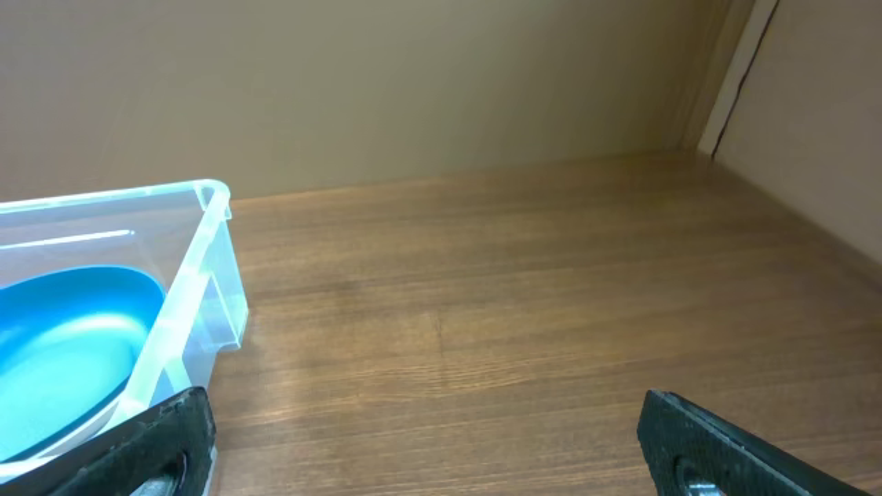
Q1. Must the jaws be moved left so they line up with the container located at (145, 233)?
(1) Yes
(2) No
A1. (1)

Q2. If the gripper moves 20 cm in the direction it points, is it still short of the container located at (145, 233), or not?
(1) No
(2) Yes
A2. (2)

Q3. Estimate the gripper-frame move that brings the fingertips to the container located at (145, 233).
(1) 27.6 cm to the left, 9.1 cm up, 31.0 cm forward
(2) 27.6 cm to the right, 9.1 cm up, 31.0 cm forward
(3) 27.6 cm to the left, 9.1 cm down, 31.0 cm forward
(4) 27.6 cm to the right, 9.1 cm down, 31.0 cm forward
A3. (3)

